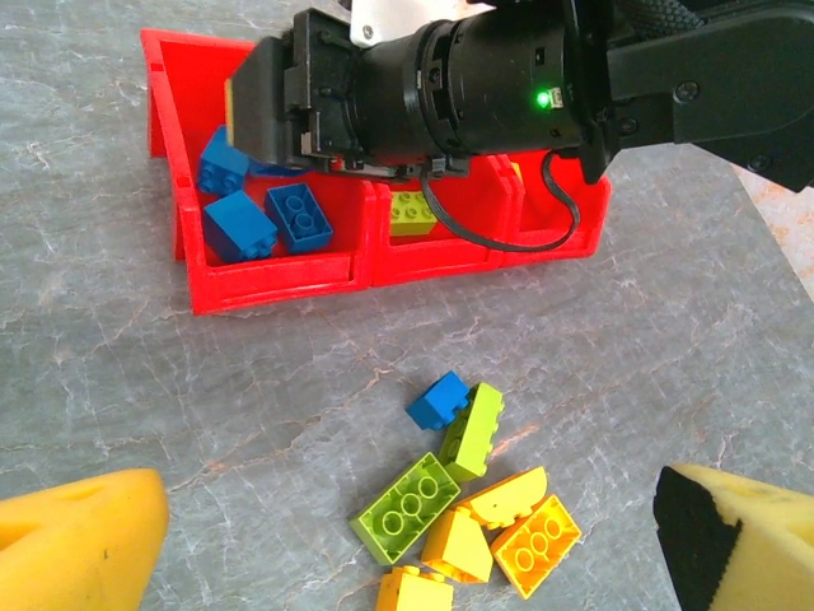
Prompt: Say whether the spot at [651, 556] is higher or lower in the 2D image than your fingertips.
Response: lower

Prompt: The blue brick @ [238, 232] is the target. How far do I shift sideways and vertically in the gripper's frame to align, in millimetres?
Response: 110 millimetres left, then 26 millimetres down

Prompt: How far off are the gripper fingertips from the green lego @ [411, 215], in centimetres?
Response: 33.2 centimetres

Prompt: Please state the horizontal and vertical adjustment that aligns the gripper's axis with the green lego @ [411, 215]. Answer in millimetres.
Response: 3 millimetres right, then 39 millimetres down

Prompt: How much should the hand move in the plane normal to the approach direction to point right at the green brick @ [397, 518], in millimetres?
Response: 5 millimetres left, then 168 millimetres down

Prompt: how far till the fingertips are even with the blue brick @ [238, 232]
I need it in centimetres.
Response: 24.2 centimetres

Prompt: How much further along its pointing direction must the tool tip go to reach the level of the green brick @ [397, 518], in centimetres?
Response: 14.1 centimetres

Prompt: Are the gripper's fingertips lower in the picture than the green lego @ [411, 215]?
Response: yes

